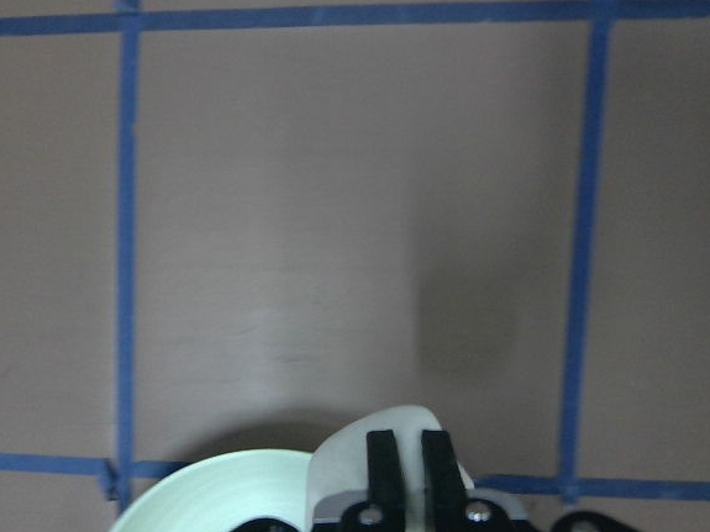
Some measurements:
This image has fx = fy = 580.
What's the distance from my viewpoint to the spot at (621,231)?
30 centimetres

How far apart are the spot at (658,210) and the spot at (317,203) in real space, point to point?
18 centimetres

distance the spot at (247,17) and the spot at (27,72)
12 centimetres

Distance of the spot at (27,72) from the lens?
32 centimetres

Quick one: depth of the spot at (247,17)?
30 centimetres

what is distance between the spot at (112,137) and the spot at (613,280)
28 centimetres

